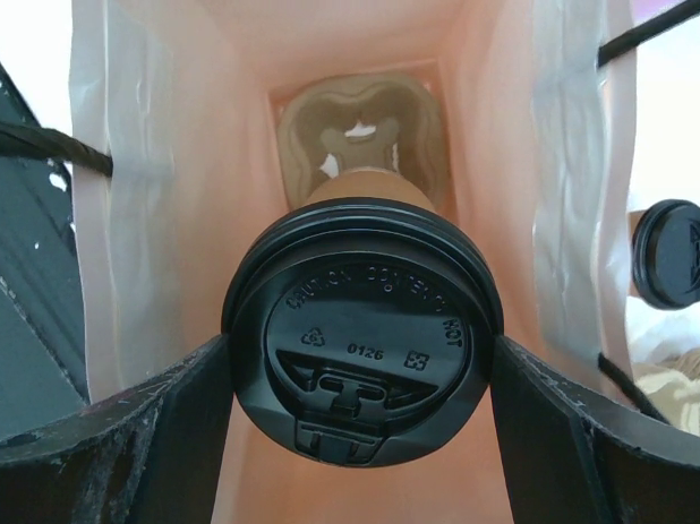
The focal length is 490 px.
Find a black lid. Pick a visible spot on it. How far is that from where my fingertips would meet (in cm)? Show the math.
Where the fingertips would meet: at (364, 342), depth ≈ 14.9 cm
Black lid: at (682, 251), depth ≈ 37.9 cm
Ahead = object depth - fingertip depth = 37.9 - 14.9 = 23.0 cm
Right of the fingertips ≈ 24.2 cm
Down from the fingertips ≈ -3.9 cm
Total distance = √(ahead² + right² + down²) = √(23.0² + 24.2² + (-3.9)²) = 33.6 cm
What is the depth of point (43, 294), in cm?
30.9
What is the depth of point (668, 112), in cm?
50.1
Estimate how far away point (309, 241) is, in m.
0.13
